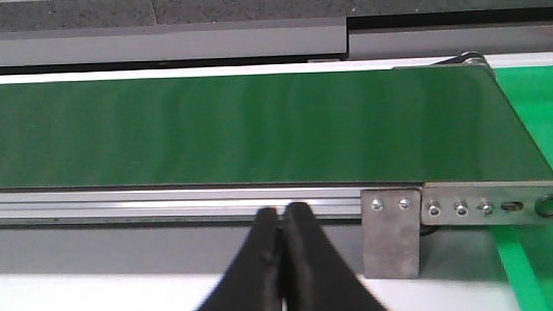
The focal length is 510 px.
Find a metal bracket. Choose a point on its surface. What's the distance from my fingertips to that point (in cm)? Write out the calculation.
Where the fingertips would meet: at (291, 244), depth ≈ 11.7 cm
Metal bracket: at (391, 209), depth ≈ 29.9 cm
Ahead = object depth − fingertip depth = 29.9 − 11.7 = 18.2 cm
Right of the fingertips ≈ 6.3 cm
Down from the fingertips ≈ 3.0 cm
Straight-line distance = √(ahead² + right² + down²) = √(18.2² + 6.3² + 3.0²) = 19.5 cm
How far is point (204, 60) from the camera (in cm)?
63.9
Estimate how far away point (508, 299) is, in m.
0.306
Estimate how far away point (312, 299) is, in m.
0.076
